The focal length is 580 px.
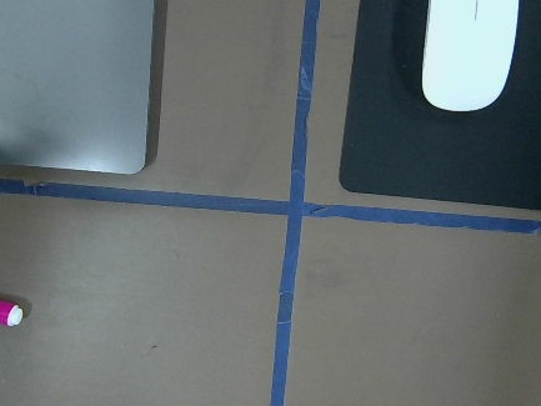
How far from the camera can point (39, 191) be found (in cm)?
40.6

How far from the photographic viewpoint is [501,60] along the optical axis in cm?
38.0

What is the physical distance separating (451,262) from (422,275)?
2.3 cm

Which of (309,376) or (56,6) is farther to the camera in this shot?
(309,376)

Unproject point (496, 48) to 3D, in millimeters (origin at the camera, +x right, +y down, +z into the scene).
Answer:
(146, -100, 378)

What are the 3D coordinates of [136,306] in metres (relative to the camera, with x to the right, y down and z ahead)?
(-0.097, 0.075, 0.419)

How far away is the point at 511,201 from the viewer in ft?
1.36

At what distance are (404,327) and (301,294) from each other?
0.264 feet

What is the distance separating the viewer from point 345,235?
0.42 meters

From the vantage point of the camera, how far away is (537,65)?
40.4cm

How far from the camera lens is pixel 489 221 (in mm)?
417

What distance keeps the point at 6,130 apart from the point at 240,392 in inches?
9.78

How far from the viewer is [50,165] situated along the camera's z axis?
1.300 feet

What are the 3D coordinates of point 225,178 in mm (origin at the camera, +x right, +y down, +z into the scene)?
(-32, -17, 408)

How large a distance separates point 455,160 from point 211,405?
252mm

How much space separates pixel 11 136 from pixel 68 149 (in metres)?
0.04

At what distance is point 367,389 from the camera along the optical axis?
432 millimetres

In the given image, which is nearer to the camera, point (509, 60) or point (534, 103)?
point (509, 60)

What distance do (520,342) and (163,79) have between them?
12.69 inches

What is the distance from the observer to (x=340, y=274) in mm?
420
